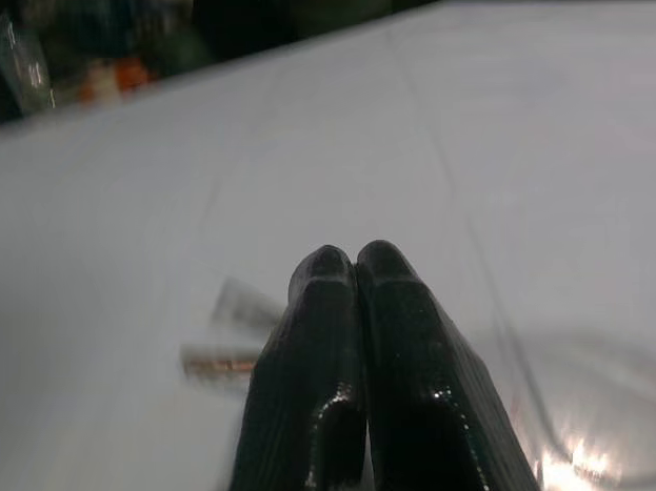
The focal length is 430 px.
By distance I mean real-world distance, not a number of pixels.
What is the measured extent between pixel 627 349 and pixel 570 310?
0.054ft

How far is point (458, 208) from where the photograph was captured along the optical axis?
17.1 cm

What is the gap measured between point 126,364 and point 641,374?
13.4 cm

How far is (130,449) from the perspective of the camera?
10.0cm

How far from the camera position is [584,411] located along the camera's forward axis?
0.099m

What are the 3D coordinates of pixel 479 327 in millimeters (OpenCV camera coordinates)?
(43, 23, 122)

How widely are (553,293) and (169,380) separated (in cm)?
11.4

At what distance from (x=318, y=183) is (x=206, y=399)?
0.374 ft

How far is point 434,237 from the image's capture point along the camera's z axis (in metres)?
0.157

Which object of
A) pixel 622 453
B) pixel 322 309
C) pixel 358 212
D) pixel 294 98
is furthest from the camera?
pixel 294 98

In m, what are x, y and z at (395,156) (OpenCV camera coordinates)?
(0.033, -0.045, 0.212)

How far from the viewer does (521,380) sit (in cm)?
10.7

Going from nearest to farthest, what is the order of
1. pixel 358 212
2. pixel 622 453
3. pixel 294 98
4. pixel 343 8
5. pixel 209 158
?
pixel 622 453 < pixel 358 212 < pixel 209 158 < pixel 294 98 < pixel 343 8

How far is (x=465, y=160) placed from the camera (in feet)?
0.669

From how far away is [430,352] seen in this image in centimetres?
6.1

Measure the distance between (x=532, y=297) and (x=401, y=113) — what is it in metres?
0.163

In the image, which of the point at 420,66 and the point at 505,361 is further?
the point at 420,66

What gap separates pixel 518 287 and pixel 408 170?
3.33 inches

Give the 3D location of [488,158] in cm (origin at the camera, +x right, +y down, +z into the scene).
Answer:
(7.7, -4.2, 20.4)

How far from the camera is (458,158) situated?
0.206m

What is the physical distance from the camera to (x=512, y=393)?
0.342ft

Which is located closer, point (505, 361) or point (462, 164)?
point (505, 361)

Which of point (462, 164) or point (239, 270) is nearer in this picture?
point (239, 270)
